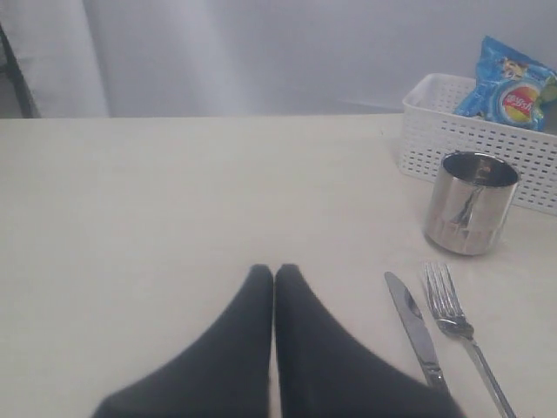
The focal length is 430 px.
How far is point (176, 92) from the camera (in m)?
0.860
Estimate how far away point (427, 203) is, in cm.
48.7
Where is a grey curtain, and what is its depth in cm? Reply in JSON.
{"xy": [261, 52], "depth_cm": 83.7}
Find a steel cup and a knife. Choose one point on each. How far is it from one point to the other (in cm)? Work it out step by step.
Steel cup: at (470, 202), depth ≈ 37.3 cm
Knife: at (413, 326), depth ≈ 33.6 cm
Gap across the image ≈ 11.3 cm
Depth gap = 37.3 − 33.6 = 3.7 cm
Straight-line distance = √(gap across the image² + depth gap²) = √(11.3² + 3.7²) = 11.9 cm
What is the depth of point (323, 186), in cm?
51.1
